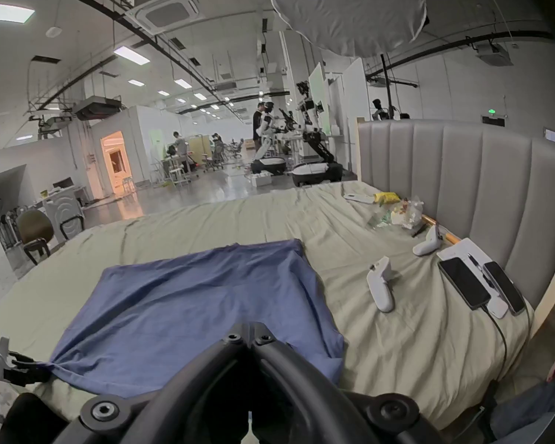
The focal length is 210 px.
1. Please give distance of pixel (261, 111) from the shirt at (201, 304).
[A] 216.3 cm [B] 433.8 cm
B
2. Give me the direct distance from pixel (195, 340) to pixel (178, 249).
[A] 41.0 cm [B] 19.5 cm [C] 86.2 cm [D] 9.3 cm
A
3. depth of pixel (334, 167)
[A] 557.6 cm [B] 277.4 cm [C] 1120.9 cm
B
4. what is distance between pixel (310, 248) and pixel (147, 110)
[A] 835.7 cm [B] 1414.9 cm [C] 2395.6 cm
A
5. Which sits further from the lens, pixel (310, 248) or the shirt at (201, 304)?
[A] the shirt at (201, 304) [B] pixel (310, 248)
B
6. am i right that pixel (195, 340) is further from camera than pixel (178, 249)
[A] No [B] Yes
A
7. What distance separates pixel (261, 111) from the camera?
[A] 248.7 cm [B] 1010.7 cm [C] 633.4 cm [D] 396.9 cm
D
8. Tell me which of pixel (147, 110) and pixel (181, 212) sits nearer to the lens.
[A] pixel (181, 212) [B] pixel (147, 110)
A
